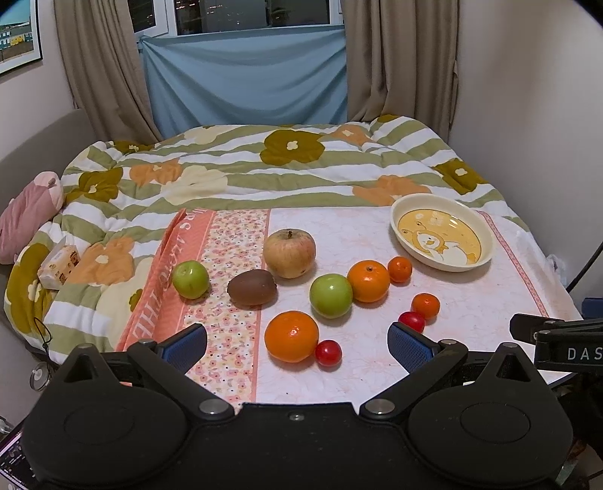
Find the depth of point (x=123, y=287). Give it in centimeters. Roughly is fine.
65
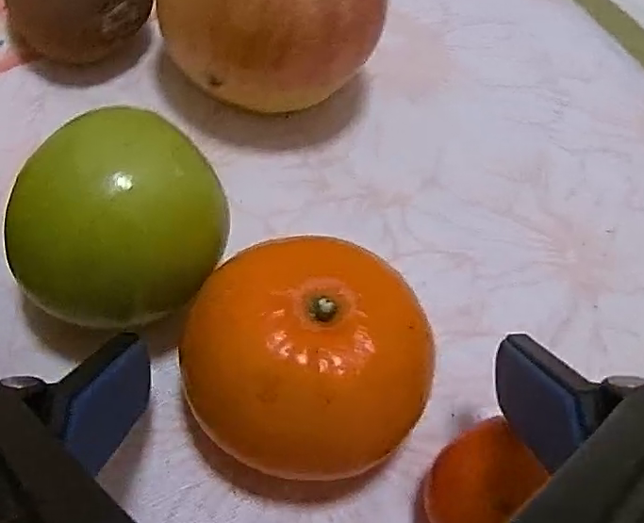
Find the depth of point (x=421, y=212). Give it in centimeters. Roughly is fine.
22
